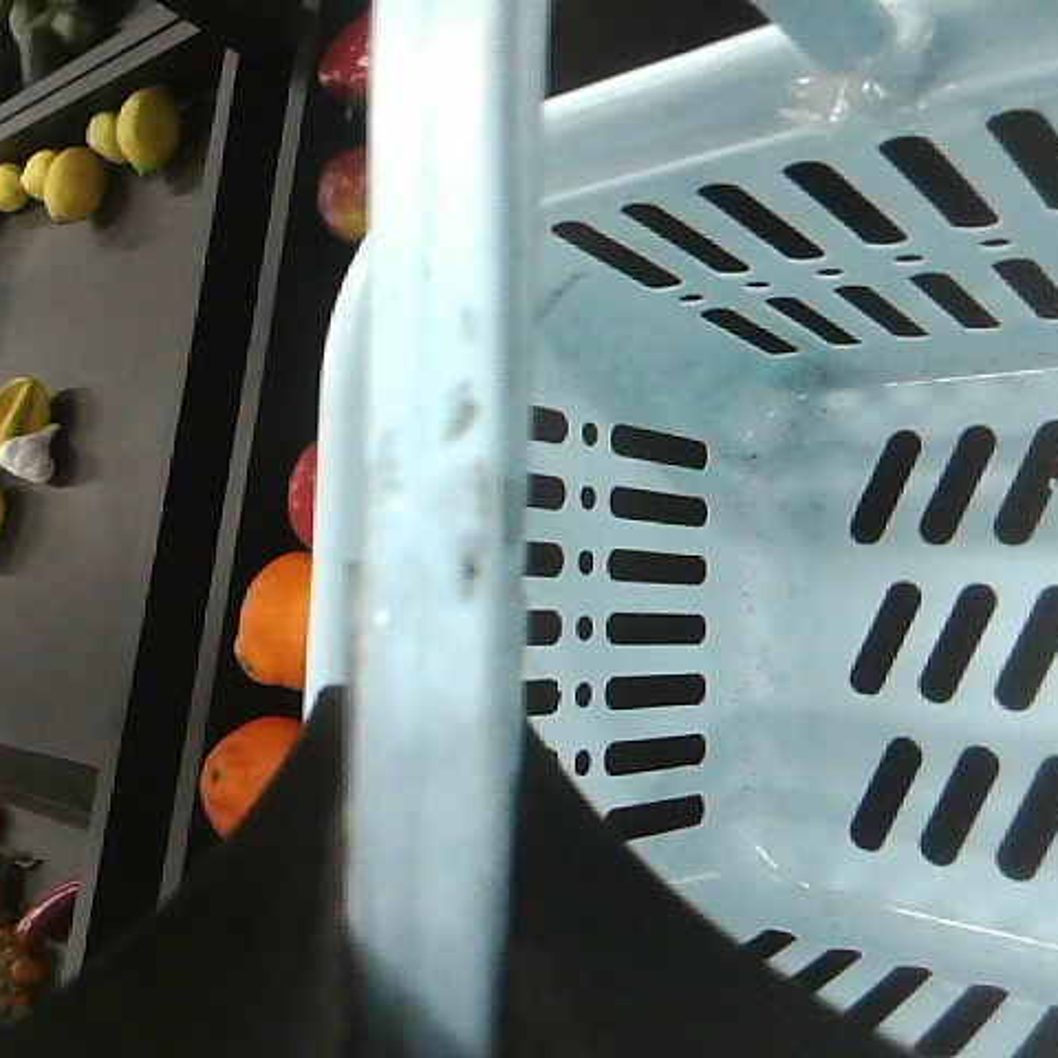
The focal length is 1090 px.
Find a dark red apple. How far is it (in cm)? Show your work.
Pixel: (342, 188)
Endpoints: (342, 150), (342, 239)
Apparent span = 239 − 150 = 89 px
True span ≈ 6.5 cm
Depth = focal length × true span / apparent span = 1090 × 6.5 / 89 = 79.6 cm
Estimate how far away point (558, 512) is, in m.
0.287
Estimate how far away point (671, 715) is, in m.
0.310
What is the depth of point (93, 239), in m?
1.216
